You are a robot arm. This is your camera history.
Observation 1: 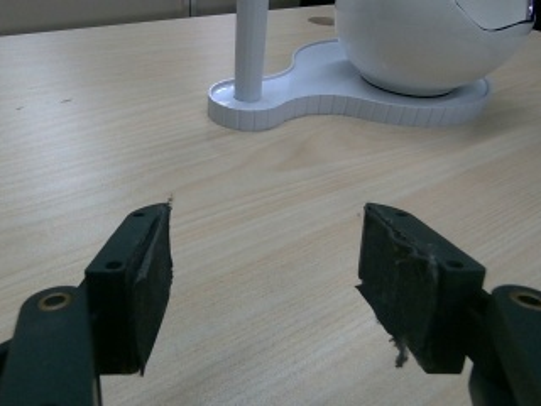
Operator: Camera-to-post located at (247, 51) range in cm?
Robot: 23.9
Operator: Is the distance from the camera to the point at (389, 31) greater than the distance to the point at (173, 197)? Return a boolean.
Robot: True
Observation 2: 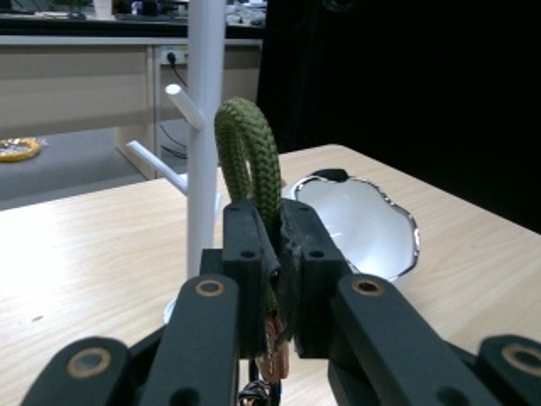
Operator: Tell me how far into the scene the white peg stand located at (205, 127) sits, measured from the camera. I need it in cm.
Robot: 21.7
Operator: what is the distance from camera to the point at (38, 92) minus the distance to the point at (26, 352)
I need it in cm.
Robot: 104.1
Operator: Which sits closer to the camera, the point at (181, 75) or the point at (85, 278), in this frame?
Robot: point at (85, 278)
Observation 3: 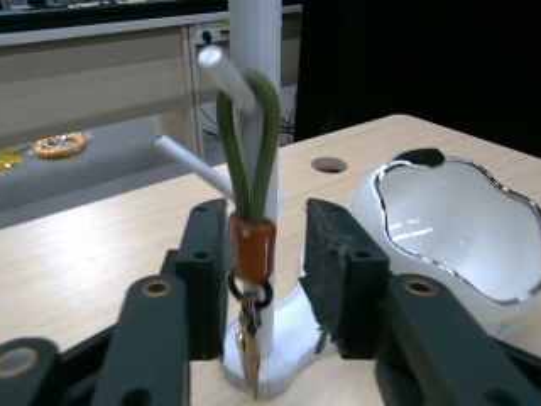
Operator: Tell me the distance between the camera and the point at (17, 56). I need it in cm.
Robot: 116.3
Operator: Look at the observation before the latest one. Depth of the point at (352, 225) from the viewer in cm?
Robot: 39.6
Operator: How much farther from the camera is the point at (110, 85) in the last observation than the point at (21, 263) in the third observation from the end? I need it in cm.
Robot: 123.9
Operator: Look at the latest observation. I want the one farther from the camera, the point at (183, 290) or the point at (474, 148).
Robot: point at (474, 148)
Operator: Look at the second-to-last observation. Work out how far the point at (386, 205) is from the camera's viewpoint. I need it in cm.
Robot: 37.7
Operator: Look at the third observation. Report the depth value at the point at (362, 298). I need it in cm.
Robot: 7.9
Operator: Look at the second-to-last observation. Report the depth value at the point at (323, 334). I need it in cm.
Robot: 8.5
